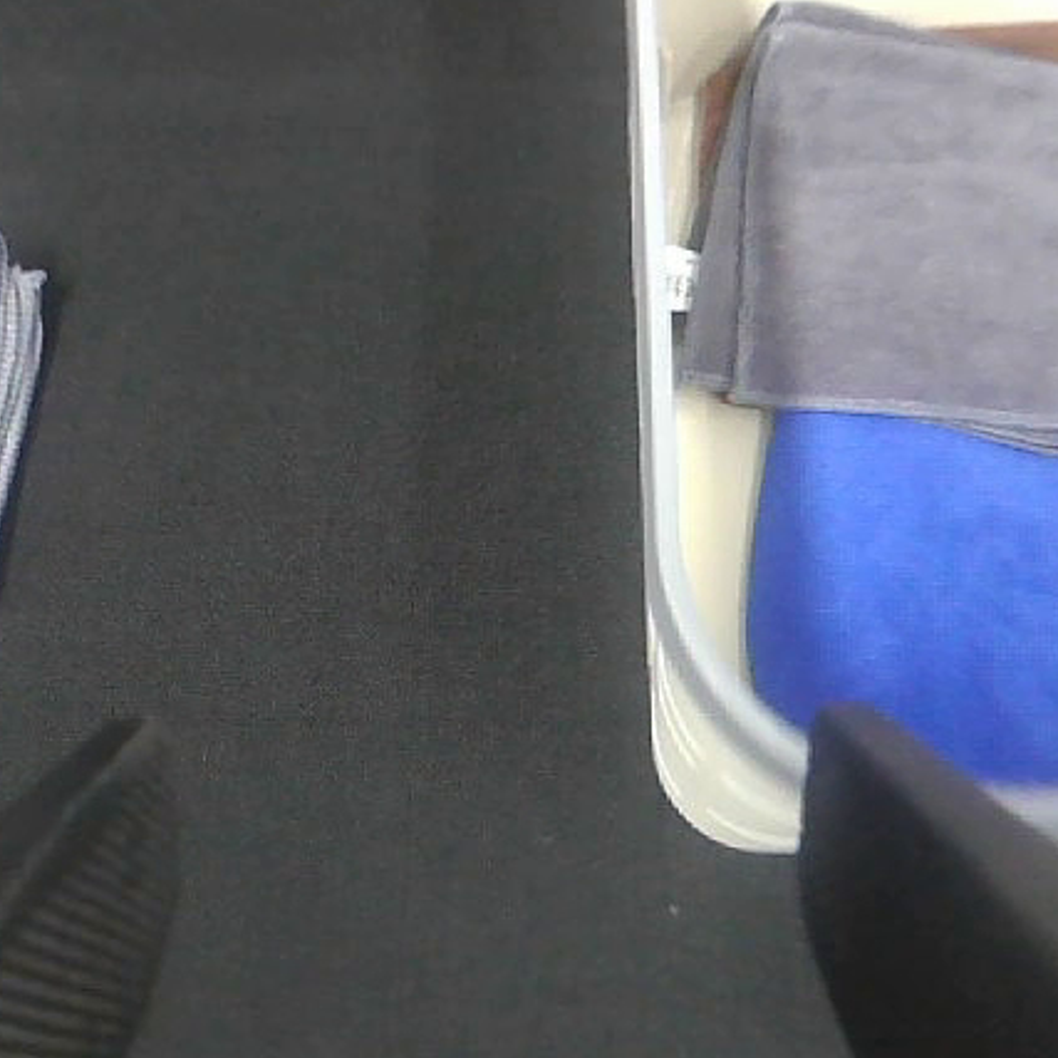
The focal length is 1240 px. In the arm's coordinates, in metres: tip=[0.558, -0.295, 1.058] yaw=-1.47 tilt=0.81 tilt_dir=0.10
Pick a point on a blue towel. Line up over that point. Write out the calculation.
Blue towel: pixel (1012, 585)
Going straight down, the gripper lands at: (460, 991)
Error right in the image: about 0.185 m
Error up in the image: about 0.124 m
Image right, in the arm's axes = (cos(yaw), sin(yaw)) = (cos(-1.47), sin(-1.47)) = (0.101, -0.995)
Image up, in the arm's axes = (-sin(yaw), cos(yaw)) = (0.995, 0.101)
Move = error right * image right + error up * image up = 0.185 * (0.101, -0.995) + 0.124 * (0.995, 0.101) = (0.142, -0.172) m
Target = tip + move = (0.558, -0.295) + (0.142, -0.172) = (0.700, -0.467) m
Length of the move = sqrt(0.142^2 + (-0.172)^2) = 0.223 m
Lined up before the move (within 0.02 m)? 0.223 >= 0.02, so no
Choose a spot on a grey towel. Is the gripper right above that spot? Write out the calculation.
Grey towel: pixel (937, 224)
Going straight down, the gripper lands at: (460, 991)
Error right in the image: about 0.184 m
Error up in the image: about 0.271 m
Image right, in the arm's axes = (cos(yaw), sin(yaw)) = (cos(-1.47), sin(-1.47)) = (0.101, -0.995)
Image up, in the arm's axes = (-sin(yaw), cos(yaw)) = (0.995, 0.101)
Move = error right * image right + error up * image up = 0.184 * (0.101, -0.995) + 0.271 * (0.995, 0.101) = (0.288, -0.156) m
Target = tip + move = (0.558, -0.295) + (0.288, -0.156) = (0.846, -0.451) m
Length of the move = sqrt(0.288^2 + (-0.156)^2) = 0.328 m
Lined up (within 0.02 m)? 0.328 >= 0.02, so no
